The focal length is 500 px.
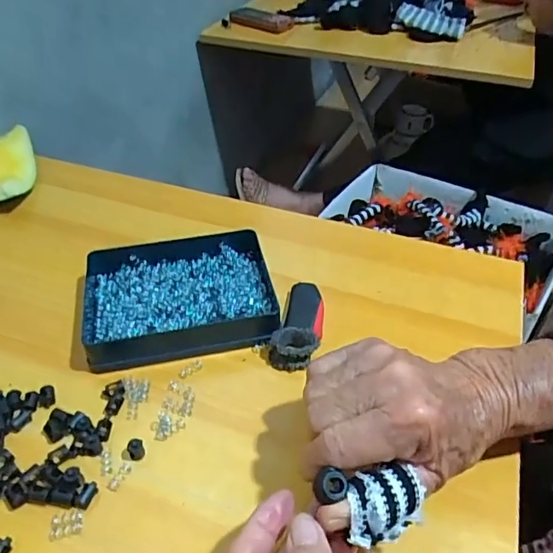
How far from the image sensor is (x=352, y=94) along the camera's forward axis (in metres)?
1.049

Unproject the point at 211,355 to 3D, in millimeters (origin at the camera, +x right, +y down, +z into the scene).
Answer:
(-50, 60, 378)

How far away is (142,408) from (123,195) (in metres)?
0.274

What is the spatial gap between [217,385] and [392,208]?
670mm

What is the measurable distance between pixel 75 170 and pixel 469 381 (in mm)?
488

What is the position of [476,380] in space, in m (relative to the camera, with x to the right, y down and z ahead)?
(0.117, 0.061, 0.290)

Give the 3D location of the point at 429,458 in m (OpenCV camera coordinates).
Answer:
(0.077, 0.092, 0.249)

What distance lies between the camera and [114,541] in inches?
11.24

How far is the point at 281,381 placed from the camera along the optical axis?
0.366m

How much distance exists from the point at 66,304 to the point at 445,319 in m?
0.318

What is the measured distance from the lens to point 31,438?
0.329 metres

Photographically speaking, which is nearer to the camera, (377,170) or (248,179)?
(377,170)

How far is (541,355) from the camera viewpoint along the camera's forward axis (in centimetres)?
30.3

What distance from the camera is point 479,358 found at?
1.006ft

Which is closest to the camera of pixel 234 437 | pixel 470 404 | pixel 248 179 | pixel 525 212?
pixel 470 404

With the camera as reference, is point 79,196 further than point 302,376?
Yes

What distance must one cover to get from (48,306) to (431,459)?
0.326 metres

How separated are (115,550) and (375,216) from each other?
2.562 feet

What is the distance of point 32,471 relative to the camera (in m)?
0.309

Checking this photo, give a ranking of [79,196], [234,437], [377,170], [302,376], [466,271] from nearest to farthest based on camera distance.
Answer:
[234,437] < [302,376] < [466,271] < [79,196] < [377,170]

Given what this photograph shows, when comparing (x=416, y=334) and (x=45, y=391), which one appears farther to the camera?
(x=416, y=334)

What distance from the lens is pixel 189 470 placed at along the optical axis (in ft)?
1.032

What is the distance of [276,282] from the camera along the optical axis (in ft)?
1.451
